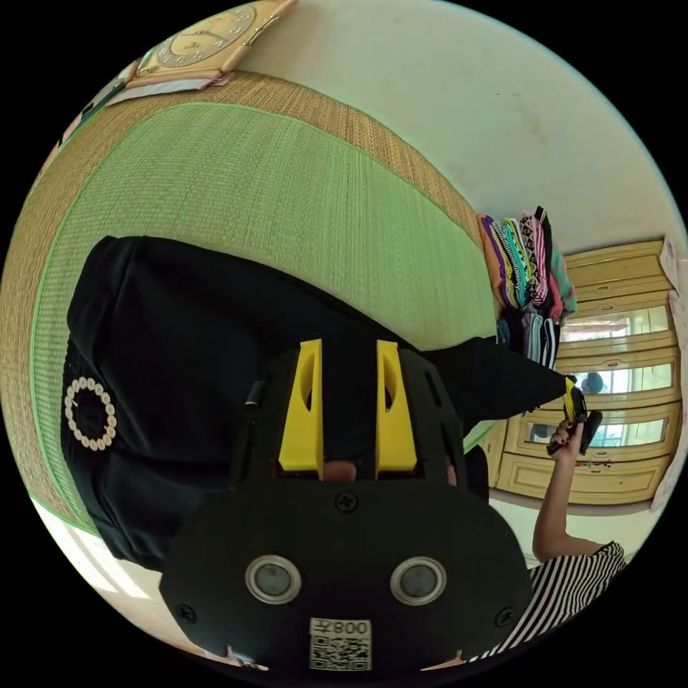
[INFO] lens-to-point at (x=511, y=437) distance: 129.4 centimetres.
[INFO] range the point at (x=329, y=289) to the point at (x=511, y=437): 196.7 centimetres.
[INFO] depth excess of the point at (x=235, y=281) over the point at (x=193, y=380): 3.7 centimetres.
